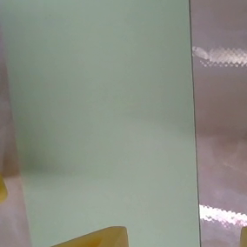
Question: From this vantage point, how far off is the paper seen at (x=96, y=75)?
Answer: Roughly 0.140 meters

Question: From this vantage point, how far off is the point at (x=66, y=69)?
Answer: Roughly 0.149 meters

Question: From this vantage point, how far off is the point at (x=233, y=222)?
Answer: Roughly 0.119 meters

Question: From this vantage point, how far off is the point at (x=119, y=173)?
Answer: Roughly 0.145 meters

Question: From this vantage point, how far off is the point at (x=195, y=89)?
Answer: Roughly 0.116 meters

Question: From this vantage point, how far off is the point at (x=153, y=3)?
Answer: Roughly 0.117 meters

